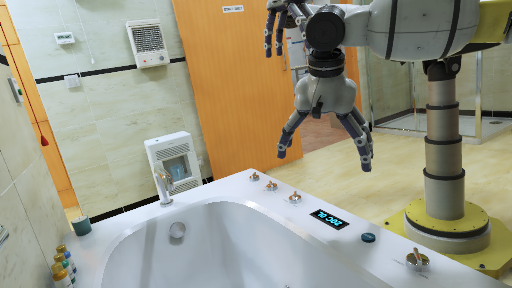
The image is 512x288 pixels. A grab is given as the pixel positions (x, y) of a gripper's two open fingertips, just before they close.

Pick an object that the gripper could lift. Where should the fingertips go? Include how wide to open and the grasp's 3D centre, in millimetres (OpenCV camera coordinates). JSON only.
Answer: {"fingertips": [[400, 260], [436, 265]], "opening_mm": 66, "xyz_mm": [341, 250, 616]}

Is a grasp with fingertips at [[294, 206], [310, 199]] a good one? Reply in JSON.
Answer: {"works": false, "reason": "misses"}

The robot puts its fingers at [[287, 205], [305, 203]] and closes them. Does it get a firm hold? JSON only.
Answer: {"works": false, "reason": "misses"}

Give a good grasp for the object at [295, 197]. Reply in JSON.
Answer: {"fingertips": [[286, 201], [304, 198]]}

